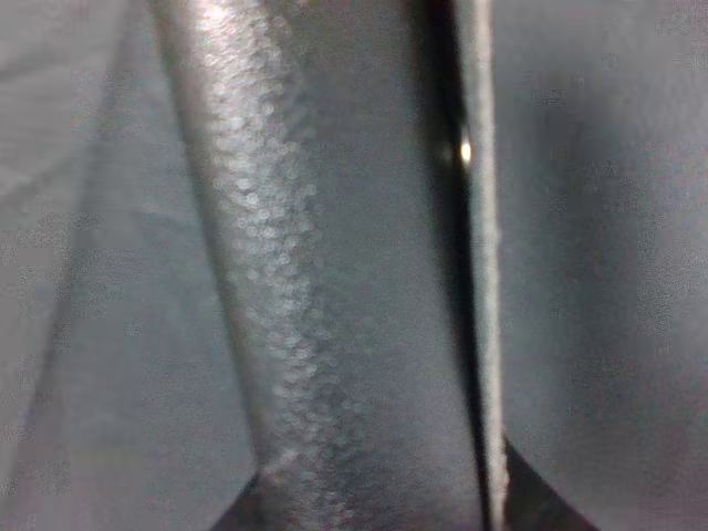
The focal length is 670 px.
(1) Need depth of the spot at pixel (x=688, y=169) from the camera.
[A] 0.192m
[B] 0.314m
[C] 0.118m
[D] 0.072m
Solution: B
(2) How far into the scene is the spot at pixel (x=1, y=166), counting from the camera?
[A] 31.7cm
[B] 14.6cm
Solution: A
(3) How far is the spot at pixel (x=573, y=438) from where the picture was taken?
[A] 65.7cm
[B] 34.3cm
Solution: B
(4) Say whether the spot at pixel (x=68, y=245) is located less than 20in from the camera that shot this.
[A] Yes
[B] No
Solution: A
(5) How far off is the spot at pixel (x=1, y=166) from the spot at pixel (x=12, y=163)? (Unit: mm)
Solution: 6mm
